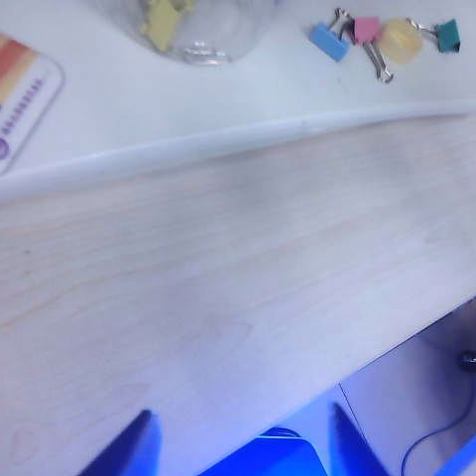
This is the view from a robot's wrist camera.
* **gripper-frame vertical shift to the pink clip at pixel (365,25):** 5.7 cm up
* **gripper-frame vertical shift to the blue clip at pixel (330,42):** 4.9 cm up
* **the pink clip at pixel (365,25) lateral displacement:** 6.2 cm right
